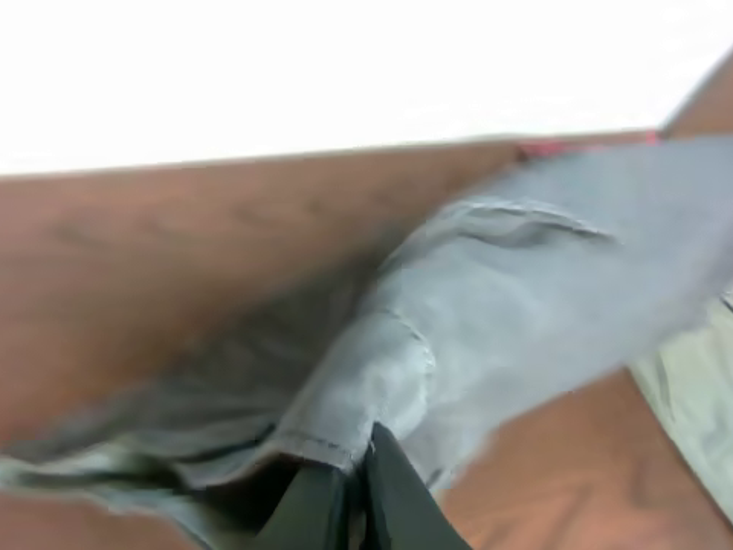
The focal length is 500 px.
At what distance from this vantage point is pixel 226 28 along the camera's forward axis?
535 millimetres

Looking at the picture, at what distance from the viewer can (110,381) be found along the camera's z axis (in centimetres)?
46.4

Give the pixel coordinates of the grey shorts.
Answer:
(535, 291)

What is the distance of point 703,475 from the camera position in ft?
1.868

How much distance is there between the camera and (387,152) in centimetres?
77.2

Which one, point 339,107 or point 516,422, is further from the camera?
point 339,107

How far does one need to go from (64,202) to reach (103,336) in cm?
18.8

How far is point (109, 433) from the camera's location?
0.397m

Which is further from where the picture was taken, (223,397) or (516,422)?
(516,422)

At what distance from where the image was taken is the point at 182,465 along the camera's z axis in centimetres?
38.8

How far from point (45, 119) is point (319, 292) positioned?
360 millimetres

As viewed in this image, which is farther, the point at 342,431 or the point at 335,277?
the point at 335,277

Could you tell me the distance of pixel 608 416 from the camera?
0.592m

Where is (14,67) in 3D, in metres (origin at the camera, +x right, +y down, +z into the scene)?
(-0.353, -0.207, 0.485)

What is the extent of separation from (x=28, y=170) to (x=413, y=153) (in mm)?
524

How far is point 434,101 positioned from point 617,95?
0.394m

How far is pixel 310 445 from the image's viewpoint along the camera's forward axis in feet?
0.264

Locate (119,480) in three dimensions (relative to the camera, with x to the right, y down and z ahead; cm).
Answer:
(-19.6, 16.4, 38.7)
